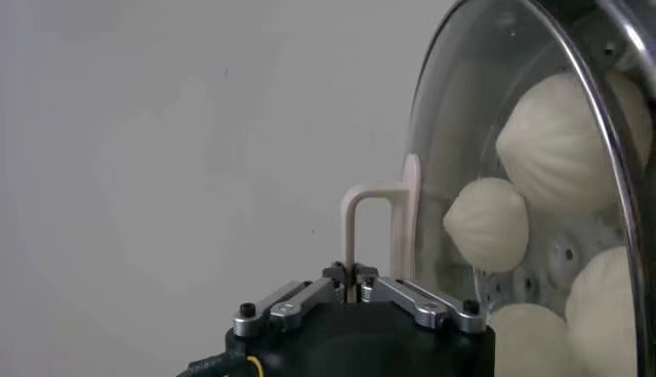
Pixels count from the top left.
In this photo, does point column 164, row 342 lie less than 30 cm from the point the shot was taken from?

No

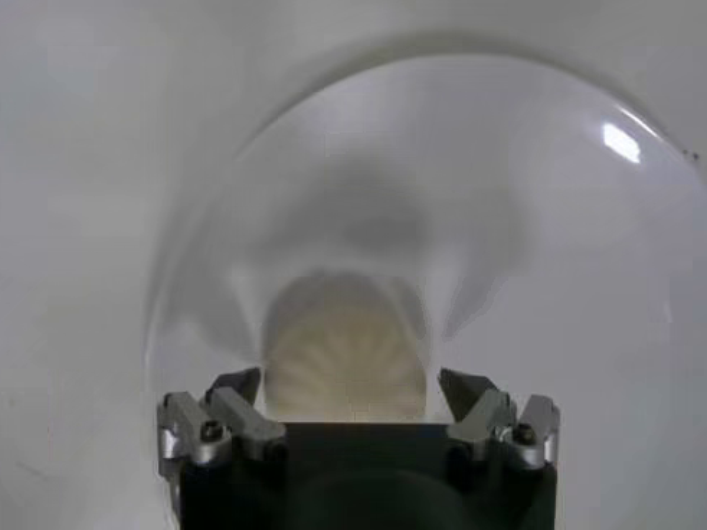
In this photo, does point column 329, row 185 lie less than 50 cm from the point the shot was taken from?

Yes

